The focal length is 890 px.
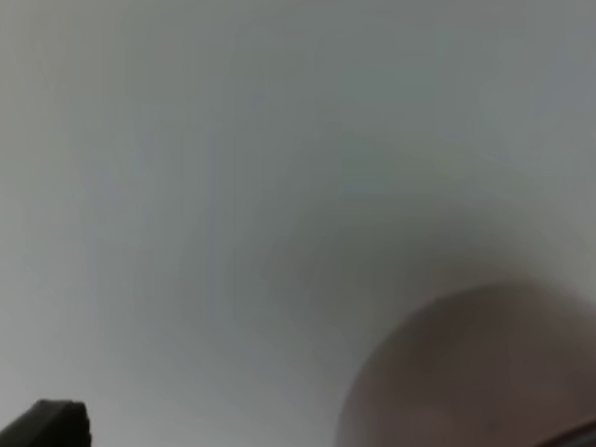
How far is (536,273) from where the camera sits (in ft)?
0.521

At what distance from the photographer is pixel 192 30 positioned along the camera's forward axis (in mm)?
158

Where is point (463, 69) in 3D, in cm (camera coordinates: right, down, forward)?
(2.9, -2.7, 15.7)

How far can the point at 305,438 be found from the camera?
16.1 centimetres

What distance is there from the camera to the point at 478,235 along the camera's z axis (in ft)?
0.519

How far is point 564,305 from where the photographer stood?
159 millimetres

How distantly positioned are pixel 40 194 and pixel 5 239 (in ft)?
0.033

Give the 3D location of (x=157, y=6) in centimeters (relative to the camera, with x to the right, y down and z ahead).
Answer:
(-2.5, -3.8, 15.7)

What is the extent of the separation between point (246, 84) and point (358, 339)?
0.050 metres

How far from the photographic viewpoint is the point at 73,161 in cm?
15.9

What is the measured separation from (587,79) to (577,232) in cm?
2.7

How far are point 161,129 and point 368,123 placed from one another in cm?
3.7

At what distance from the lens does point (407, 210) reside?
6.23 inches

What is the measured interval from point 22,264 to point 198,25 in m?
0.052

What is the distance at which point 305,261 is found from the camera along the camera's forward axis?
0.159 meters

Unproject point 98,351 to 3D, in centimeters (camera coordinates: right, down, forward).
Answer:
(-3.5, 2.2, 16.0)

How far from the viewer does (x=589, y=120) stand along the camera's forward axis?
0.157m

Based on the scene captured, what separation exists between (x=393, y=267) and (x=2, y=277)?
0.069m
